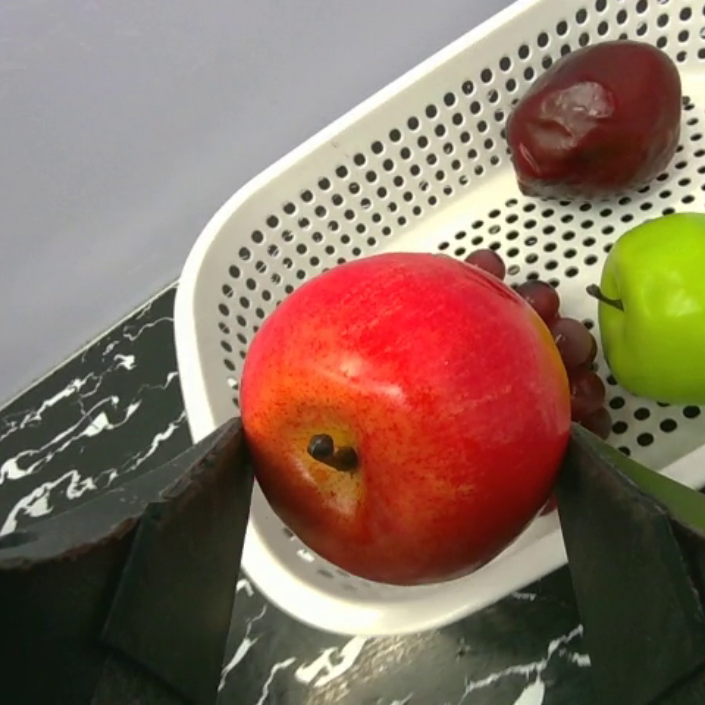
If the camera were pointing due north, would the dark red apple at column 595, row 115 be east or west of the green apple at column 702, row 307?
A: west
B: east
A
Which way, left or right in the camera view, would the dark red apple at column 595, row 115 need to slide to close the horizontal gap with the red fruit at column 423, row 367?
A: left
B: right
A
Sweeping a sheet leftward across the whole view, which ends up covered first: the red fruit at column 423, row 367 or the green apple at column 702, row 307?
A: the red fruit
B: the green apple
B
